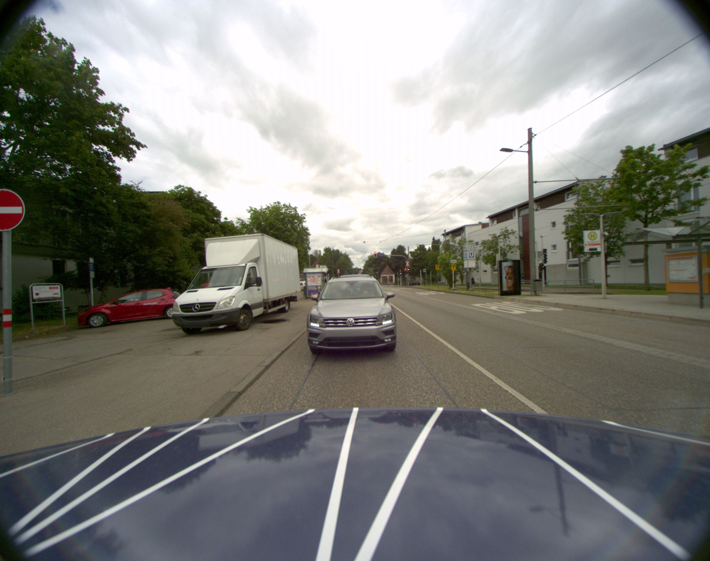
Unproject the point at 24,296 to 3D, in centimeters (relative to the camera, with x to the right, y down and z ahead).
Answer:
(-1590, 63, 1194)

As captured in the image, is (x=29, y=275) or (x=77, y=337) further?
(x=29, y=275)

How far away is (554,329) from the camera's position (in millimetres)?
7688

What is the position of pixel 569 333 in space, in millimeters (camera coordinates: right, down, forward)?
(6110, 1437, 7156)

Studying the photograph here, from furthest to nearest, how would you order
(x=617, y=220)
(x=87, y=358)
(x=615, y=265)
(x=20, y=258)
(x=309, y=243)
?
(x=309, y=243) → (x=615, y=265) → (x=617, y=220) → (x=20, y=258) → (x=87, y=358)

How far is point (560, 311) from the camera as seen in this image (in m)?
10.4

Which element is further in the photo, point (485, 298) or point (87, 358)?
point (485, 298)

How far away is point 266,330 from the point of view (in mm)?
8586

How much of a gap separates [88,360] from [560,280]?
3751cm

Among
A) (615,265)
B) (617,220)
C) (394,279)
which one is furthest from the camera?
(394,279)

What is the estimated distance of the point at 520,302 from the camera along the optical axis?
1351 centimetres

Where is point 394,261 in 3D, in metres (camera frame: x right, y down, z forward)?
(11.90, -6.72, 77.92)

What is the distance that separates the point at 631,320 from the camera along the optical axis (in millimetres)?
7969

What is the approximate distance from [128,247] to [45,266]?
23.8 ft

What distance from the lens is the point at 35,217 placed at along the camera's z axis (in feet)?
29.9

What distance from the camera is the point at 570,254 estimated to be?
27.5 meters

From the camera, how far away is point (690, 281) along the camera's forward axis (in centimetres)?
839

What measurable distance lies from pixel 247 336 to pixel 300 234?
1817 inches

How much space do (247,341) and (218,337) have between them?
1505 mm

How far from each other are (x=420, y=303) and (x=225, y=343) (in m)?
12.8

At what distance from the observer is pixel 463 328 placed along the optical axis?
26.4 ft

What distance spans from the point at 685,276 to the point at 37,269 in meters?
30.8
